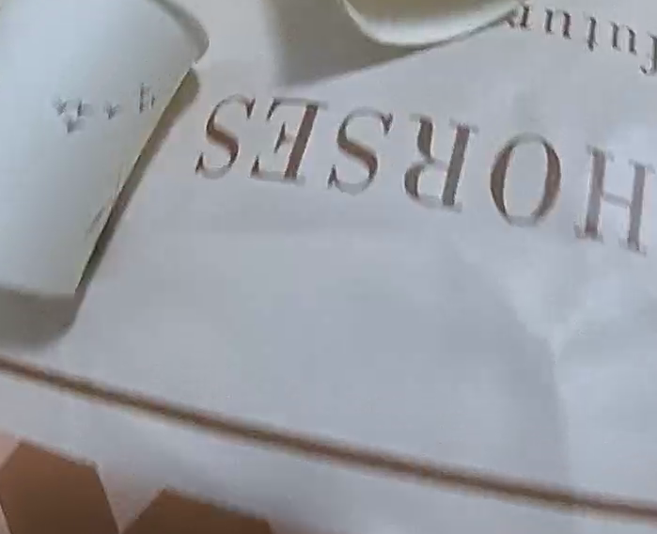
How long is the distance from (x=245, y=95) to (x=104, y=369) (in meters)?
0.098

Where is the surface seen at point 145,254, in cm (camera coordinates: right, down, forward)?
(-5.9, -0.6, 17.8)

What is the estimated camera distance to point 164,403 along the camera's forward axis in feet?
0.539

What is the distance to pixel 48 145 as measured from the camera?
5.48 inches

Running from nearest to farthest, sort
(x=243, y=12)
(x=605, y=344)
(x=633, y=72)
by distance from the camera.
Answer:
1. (x=605, y=344)
2. (x=633, y=72)
3. (x=243, y=12)

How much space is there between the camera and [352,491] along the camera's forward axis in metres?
0.147

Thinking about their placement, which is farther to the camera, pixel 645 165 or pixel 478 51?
pixel 478 51

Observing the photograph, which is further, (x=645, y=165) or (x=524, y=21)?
(x=524, y=21)

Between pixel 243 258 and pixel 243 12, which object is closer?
pixel 243 258

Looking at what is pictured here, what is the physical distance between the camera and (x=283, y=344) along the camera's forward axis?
0.529 feet

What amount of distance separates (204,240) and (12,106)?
0.238 ft

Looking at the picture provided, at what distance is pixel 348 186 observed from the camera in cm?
17.0

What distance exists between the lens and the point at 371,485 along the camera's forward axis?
0.479 feet

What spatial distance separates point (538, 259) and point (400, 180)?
46 millimetres

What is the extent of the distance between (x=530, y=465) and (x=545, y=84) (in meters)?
0.117

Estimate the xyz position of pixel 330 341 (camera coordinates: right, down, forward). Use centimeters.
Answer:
(0.0, 2.1, 15.9)

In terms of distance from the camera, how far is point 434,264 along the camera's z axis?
159 millimetres

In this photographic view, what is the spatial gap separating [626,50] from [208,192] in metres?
0.144

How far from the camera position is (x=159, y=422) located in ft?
0.535

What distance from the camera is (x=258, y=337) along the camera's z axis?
163mm

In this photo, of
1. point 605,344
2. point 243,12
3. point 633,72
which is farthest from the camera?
point 243,12

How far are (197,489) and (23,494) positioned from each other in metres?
0.071

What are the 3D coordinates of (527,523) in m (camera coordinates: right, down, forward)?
(0.052, 0.067, 0.135)
